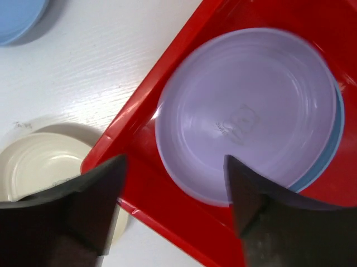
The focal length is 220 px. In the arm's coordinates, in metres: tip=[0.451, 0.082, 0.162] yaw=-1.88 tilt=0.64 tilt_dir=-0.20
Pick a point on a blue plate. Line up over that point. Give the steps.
Blue plate: at (335, 141)
Where the gripper would land: (186, 129)
Gap right in the image ≈ 0.167 m
Gap up in the image ≈ -0.014 m
Image right, in the arm's axes = (cos(yaw), sin(yaw)) = (cos(-1.88), sin(-1.88)) = (-0.304, -0.953)
Image up, in the arm's axes = (-sin(yaw), cos(yaw)) = (0.953, -0.304)
Move = gap right × image right + gap up × image up = 0.167 × (-0.304, -0.953) + (-0.014) × (0.953, -0.304) = (-0.064, -0.155) m
Goal = tip + move = (0.451, 0.082) + (-0.064, -0.155) = (0.387, -0.073) m
Length of the move = √((-0.064)² + (-0.155)²) = 0.168 m
Lined up before moving (within 0.02 m)? 0.168 ≥ 0.02, so no
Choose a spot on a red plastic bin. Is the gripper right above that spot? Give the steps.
Red plastic bin: at (161, 214)
Where the gripper would land: (186, 129)
Gap right in the image ≈ -0.026 m
Gap up in the image ≈ -0.097 m
Image right, in the arm's axes = (cos(yaw), sin(yaw)) = (cos(-1.88), sin(-1.88)) = (-0.304, -0.953)
Image up, in the arm's axes = (-sin(yaw), cos(yaw)) = (0.953, -0.304)
Move = gap right × image right + gap up × image up = -0.026 × (-0.304, -0.953) + (-0.097) × (0.953, -0.304) = (-0.085, 0.054) m
Goal = tip + move = (0.451, 0.082) + (-0.085, 0.054) = (0.366, 0.136) m
Length of the move = √((-0.085)² + 0.054²) = 0.101 m
Lined up (within 0.02 m)? 0.101 ≥ 0.02, so no
